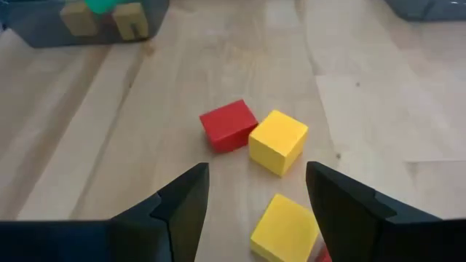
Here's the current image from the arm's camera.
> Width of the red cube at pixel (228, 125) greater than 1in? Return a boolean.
True
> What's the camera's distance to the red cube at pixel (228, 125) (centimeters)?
17.7cm
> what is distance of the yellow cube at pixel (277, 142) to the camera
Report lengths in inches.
6.1in
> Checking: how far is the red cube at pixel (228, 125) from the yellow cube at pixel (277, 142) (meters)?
0.041m
